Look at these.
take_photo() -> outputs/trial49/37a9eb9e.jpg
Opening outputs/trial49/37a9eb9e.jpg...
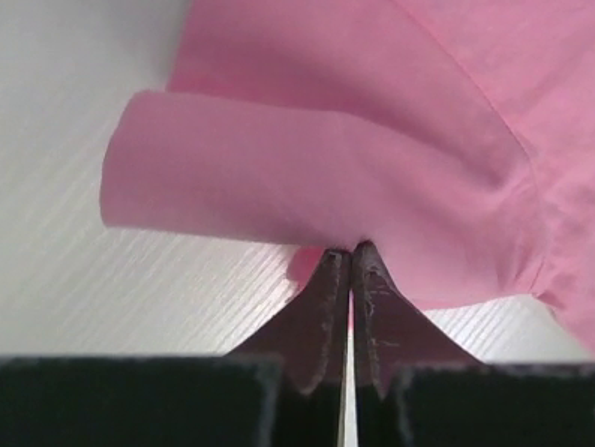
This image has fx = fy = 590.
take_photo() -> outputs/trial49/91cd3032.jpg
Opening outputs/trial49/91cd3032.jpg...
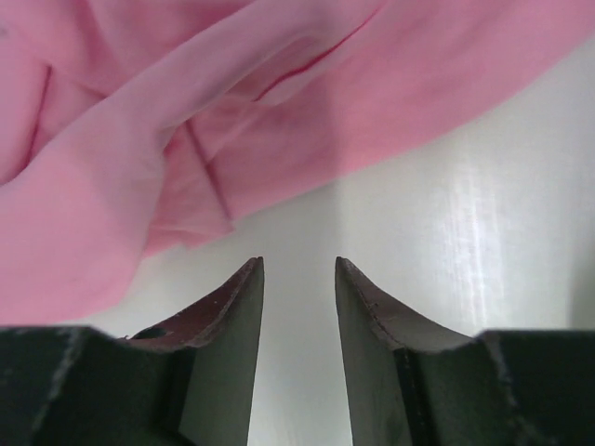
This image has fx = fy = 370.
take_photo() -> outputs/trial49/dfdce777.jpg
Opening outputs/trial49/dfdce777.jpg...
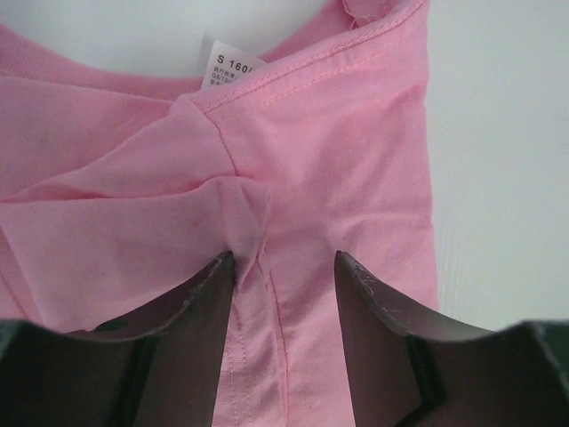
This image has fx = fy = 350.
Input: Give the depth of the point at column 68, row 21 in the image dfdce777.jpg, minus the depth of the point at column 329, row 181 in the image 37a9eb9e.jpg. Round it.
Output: -6cm
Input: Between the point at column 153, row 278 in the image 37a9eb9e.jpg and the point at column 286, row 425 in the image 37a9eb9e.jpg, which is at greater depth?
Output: the point at column 153, row 278 in the image 37a9eb9e.jpg
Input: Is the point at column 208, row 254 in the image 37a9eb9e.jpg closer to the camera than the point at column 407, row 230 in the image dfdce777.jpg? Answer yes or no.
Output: no
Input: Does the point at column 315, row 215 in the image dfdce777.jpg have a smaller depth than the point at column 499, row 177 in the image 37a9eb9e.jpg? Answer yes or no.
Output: yes
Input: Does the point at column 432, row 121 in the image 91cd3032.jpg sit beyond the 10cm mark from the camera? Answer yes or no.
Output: yes
